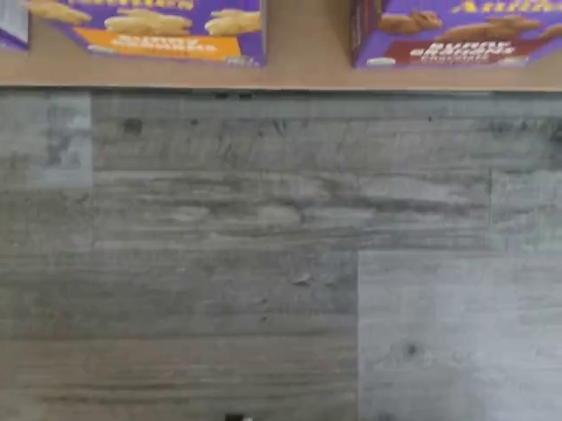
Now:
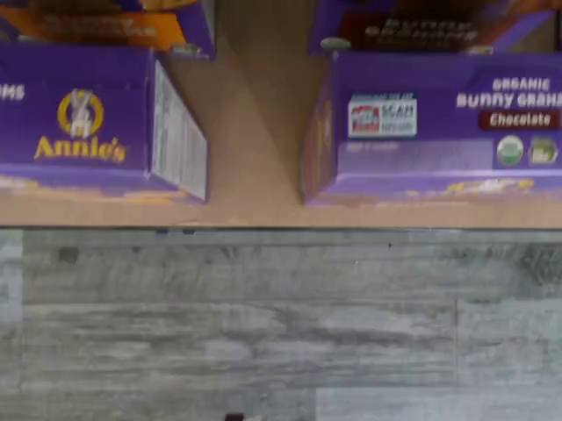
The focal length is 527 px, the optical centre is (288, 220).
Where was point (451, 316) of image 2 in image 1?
[486, 186]
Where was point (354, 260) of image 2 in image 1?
[395, 133]
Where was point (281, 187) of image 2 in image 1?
[333, 51]
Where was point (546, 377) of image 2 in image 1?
out of view
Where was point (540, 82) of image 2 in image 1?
out of view
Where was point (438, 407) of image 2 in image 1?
[470, 268]
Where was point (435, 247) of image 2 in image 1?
[473, 121]
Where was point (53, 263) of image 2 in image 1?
[119, 134]
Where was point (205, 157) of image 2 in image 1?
[265, 17]
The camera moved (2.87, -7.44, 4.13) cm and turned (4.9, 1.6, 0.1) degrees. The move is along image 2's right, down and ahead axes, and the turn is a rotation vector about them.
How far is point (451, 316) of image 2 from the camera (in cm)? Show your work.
In image 1: (486, 186)
Lens distortion: small
Without the rotation = (486, 186) rotated by (-4.9, -1.6, -0.1) degrees = (469, 231)
Shift in y = 231 - 316 = -85 px
Pixels from centre = 231 - 220 = 11 px
Depth = (focal length * move down - pixels from centre * move ahead) / shift = (527 * (-7.44) - 11 * 4.13) / (-85) = (-3920.88 - 45.43) / (-85) = -3966.31 / (-85) = 46.7 cm
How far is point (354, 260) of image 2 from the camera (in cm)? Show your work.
In image 1: (395, 133)
Lens distortion: small
Without the rotation = (395, 133) rotated by (-4.9, -1.6, -0.1) degrees = (379, 179)
Shift in y = 179 - 260 = -81 px
Pixels from centre = 179 - 220 = -41 px
Depth = (focal length * move down - pixels from centre * move ahead) / shift = (527 * (-7.44) - (-41) * 4.13) / (-81) = (-3920.88 - (-169.33)) / (-81) = -3751.55 / (-81) = 46.3 cm
